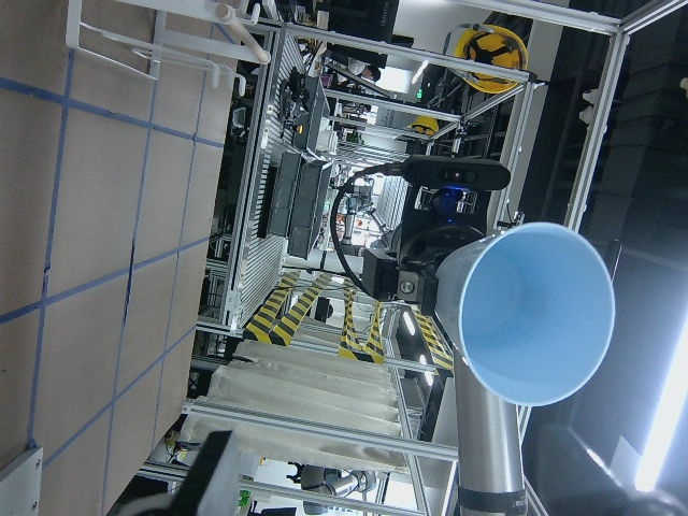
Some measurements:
closer to viewer the spot at 499,454 vs the spot at 138,348: the spot at 499,454
line length the spot at 499,454 to the spot at 138,348: 73.4 centimetres
depth margin the spot at 277,39 over the spot at 216,471: 171.2 centimetres
the spot at 471,258 vs the spot at 149,189 nearer: the spot at 471,258
the spot at 14,410 camera range: 58.5 centimetres
